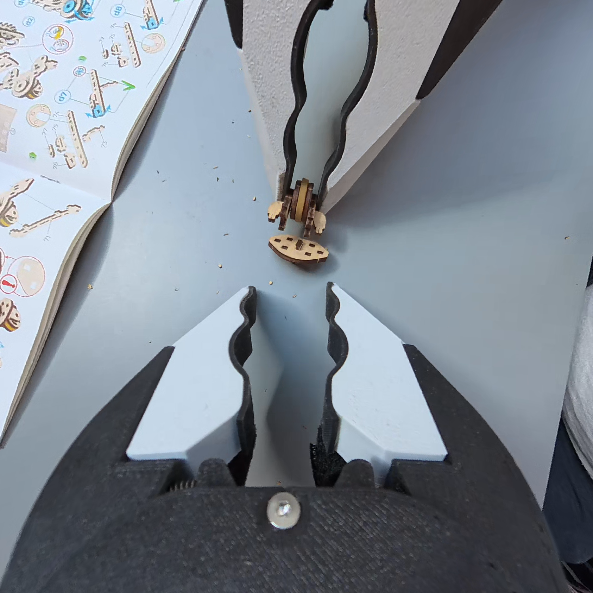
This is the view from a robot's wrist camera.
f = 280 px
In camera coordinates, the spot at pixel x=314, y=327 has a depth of 15 cm.
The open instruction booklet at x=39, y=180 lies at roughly 17 cm from the camera.
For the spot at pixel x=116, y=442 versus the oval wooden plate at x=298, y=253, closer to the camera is the spot at pixel x=116, y=442.
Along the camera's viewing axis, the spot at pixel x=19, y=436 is 15 cm out.
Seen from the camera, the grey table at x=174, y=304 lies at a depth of 16 cm.
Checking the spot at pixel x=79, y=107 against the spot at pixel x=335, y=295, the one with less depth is the spot at pixel x=335, y=295.
